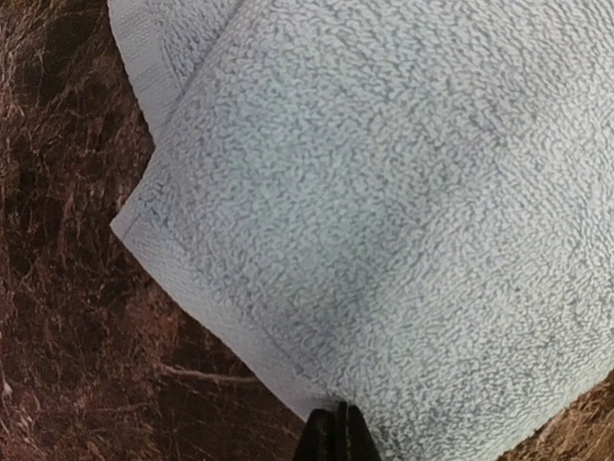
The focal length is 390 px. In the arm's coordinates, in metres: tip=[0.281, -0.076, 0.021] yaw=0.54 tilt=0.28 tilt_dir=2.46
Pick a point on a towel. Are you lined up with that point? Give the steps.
Towel: at (416, 191)
Spot straight below the gripper: (339, 403)
Offset right in the picture: about 0.019 m
Offset up in the picture: about 0.060 m
Picture right, in the arm's axes = (cos(yaw), sin(yaw)) = (cos(0.54), sin(0.54)) = (0.858, 0.514)
Picture up, in the arm's axes = (-sin(yaw), cos(yaw)) = (-0.514, 0.858)
Move = offset right * picture right + offset up * picture up = 0.019 * (0.858, 0.514) + 0.060 * (-0.514, 0.858) = (-0.015, 0.061) m
Goal = tip + move = (0.281, -0.076) + (-0.015, 0.061) = (0.266, -0.015) m
Length of the move = sqrt((-0.015)^2 + 0.061^2) = 0.063 m
Lined up (within 0.02 m)? 0.063 >= 0.02, so no
